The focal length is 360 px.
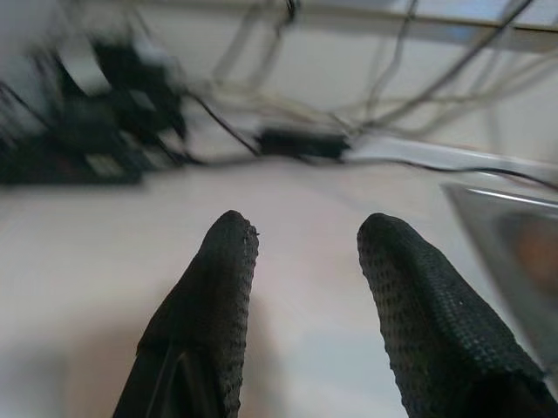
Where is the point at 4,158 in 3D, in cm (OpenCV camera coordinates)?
(-26.2, -5.1, 33.0)

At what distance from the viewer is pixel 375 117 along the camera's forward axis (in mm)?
522

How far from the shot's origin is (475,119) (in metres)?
0.517

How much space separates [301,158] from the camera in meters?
0.507

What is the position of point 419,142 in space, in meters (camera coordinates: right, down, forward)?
(0.218, -0.109, 0.546)

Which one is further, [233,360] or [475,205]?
[475,205]

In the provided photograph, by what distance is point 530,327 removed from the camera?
23.3 cm

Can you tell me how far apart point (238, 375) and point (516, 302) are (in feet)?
0.872

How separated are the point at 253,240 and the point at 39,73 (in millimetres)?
612

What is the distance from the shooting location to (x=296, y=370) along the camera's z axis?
0.175 m

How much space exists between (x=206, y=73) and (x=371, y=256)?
1.847 ft

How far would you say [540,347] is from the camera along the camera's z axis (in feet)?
0.704

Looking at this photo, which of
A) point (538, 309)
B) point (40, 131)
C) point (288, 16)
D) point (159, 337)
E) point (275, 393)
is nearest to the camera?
point (159, 337)

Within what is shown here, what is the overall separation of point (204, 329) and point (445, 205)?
16.52 inches

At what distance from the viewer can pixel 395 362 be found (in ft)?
0.251

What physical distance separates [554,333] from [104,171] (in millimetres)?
400

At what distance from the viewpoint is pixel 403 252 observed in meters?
0.076

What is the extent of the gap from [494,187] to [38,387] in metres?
0.552

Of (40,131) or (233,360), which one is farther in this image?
(40,131)

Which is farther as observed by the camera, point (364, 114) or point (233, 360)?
point (364, 114)

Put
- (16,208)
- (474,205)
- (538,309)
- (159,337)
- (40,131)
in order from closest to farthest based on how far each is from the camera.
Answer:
(159,337) < (538,309) < (16,208) < (40,131) < (474,205)

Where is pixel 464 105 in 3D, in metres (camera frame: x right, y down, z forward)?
(0.271, -0.156, 0.511)

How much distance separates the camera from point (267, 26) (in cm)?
52.4
